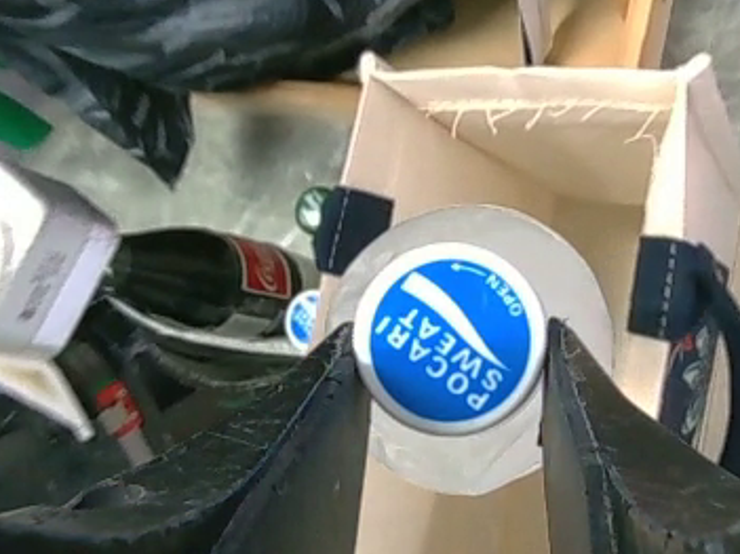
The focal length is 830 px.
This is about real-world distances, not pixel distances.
The Euclidean distance from the spot at pixel x=192, y=314 to the spot at pixel x=555, y=308 measures 34.6 cm.
The Euclidean distance from the spot at pixel x=211, y=211 to the spot at pixel x=466, y=418 measures 62.1 cm.
The Euclidean distance from the spot at pixel x=549, y=418 to the spot at pixel x=542, y=365 measures 1.0 cm.
Between the spot at pixel x=555, y=308 and the spot at pixel x=549, y=418, the one that comes first in depth is the spot at pixel x=549, y=418.
Along the camera's viewing axis, the spot at pixel x=211, y=211 is 72.7 cm out.
The range from the camera to the spot at pixel x=665, y=51 is 55.0 cm.
Between the spot at pixel x=542, y=365 and the spot at pixel x=192, y=314, the one more in the foreground is the spot at pixel x=542, y=365.
